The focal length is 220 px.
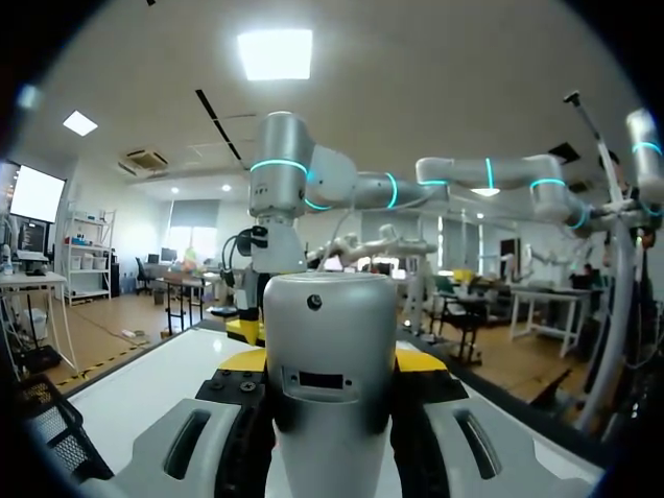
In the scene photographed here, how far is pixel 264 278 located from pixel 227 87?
2.292 meters

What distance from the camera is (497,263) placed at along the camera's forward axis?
415.0 centimetres

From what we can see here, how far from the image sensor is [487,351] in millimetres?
1968

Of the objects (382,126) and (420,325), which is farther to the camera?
(382,126)

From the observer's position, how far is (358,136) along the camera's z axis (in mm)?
2631

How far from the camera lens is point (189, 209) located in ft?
14.354

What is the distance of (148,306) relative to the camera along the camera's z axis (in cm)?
291.5

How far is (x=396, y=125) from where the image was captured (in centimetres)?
229.3

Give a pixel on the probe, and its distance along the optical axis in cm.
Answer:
(331,353), 6.5 cm

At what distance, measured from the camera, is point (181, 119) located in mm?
1923

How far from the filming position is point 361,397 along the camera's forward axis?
0.213ft

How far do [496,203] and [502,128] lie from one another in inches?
107.64

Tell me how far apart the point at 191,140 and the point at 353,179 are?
3.264m

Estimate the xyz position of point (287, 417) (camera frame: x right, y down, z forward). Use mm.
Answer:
(-18, 65, 67)

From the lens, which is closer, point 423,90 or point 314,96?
point 423,90

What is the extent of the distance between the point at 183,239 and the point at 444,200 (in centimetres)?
528.5

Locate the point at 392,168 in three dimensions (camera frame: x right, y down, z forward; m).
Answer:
(1.004, -1.362, 3.467)

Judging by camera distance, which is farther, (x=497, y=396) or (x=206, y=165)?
(x=206, y=165)
